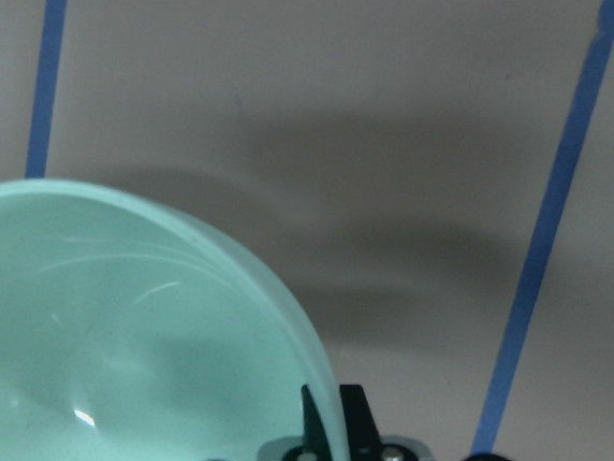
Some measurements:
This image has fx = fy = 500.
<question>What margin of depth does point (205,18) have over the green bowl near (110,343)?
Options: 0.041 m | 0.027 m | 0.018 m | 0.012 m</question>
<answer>0.041 m</answer>
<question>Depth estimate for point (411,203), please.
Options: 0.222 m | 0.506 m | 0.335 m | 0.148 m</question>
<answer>0.222 m</answer>
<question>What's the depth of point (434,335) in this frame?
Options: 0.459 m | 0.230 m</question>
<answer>0.230 m</answer>
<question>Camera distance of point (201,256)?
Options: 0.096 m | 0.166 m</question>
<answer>0.166 m</answer>
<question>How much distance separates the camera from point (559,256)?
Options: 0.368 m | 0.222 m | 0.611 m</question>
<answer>0.222 m</answer>
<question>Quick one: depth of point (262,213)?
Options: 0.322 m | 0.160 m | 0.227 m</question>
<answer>0.227 m</answer>
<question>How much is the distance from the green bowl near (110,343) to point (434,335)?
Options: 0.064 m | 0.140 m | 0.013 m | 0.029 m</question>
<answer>0.140 m</answer>
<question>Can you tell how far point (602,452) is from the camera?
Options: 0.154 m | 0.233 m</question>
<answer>0.233 m</answer>
